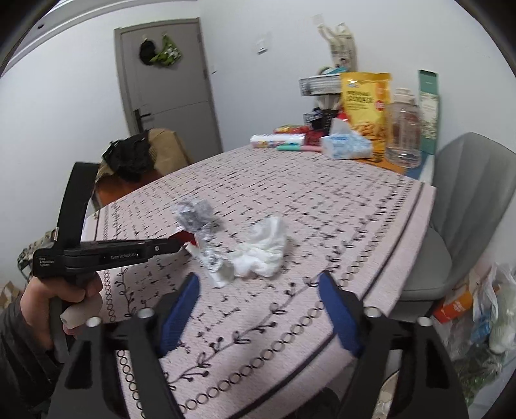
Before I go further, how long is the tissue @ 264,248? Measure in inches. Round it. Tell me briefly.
3 in end to end.
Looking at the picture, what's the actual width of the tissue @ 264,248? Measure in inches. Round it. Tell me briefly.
The tissue @ 264,248: about 2 in.
